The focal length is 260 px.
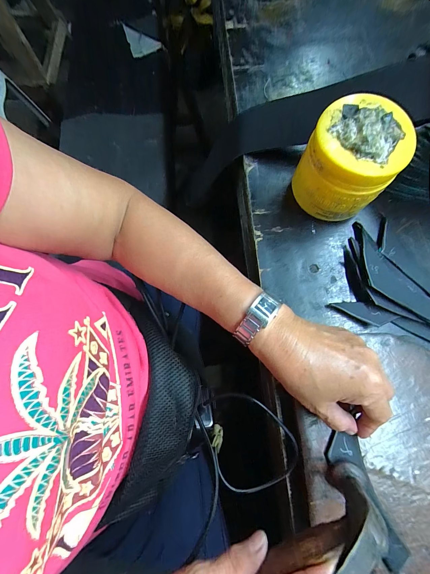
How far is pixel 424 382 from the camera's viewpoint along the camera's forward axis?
261mm

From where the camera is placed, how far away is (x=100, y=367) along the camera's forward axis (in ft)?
0.669

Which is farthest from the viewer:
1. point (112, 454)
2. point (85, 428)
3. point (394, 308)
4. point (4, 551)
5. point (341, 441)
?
point (394, 308)

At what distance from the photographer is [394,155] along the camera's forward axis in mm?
233

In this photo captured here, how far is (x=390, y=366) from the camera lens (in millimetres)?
265

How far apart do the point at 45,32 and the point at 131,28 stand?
48.71 inches

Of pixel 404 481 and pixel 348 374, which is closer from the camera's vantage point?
pixel 348 374

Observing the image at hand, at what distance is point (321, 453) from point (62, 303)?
0.268 m

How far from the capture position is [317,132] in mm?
244

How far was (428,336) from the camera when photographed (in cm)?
28.7

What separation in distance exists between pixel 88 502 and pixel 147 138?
704mm

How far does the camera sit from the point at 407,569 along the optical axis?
0.226 m

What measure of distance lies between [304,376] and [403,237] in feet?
0.763

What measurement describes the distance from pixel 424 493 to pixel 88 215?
0.397 meters

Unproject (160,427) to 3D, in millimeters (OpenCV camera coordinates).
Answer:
(-57, 147, 268)

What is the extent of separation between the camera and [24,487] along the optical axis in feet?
0.476

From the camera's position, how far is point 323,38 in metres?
0.382

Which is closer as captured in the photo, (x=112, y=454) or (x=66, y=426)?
(x=66, y=426)

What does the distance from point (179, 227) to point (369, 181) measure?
18.4cm

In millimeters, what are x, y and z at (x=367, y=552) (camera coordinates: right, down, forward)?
(98, 170, 164)

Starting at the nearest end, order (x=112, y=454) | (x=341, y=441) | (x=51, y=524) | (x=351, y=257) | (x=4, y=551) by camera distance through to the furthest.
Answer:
1. (x=4, y=551)
2. (x=51, y=524)
3. (x=112, y=454)
4. (x=341, y=441)
5. (x=351, y=257)

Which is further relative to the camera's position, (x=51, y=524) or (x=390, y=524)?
(x=390, y=524)

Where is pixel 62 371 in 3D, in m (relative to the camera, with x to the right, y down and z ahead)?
(-0.100, 0.055, 0.168)
